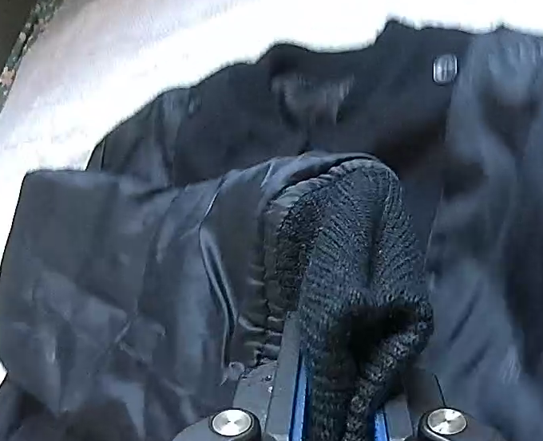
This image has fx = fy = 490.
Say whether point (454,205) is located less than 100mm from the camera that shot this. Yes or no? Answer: no
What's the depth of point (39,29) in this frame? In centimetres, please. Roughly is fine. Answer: 96cm
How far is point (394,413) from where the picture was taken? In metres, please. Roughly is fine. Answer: 0.09m
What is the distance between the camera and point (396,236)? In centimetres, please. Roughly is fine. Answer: 12cm
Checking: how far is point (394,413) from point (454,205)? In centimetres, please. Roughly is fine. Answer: 16cm
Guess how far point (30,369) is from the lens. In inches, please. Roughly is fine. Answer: 12in
